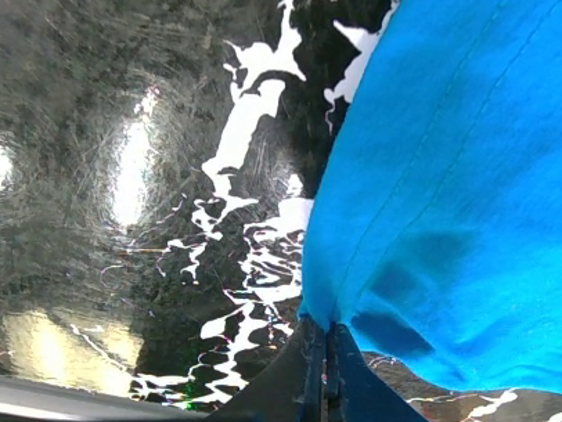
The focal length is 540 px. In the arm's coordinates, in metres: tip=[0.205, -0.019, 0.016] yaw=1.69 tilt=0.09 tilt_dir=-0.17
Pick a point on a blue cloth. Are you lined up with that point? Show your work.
Blue cloth: at (543, 215)
Going straight down, the gripper lands at: (328, 310)
Error right in the picture ~ 0.044 m
Error up in the picture ~ 0.049 m
Picture right, in the arm's axes = (cos(yaw), sin(yaw)) = (cos(1.69), sin(1.69)) = (-0.119, 0.993)
Picture up, in the arm's axes = (-sin(yaw), cos(yaw)) = (-0.993, -0.119)
Move = error right * picture right + error up * picture up = 0.044 * (-0.119, 0.993) + 0.049 * (-0.993, -0.119) = (-0.054, 0.038) m
Goal = tip + move = (0.205, -0.019) + (-0.054, 0.038) = (0.151, 0.019) m
Distance to move = sqrt((-0.054)**2 + 0.038**2) = 0.066 m
Lined up (within 0.02 m)? 0.066 >= 0.02, so no
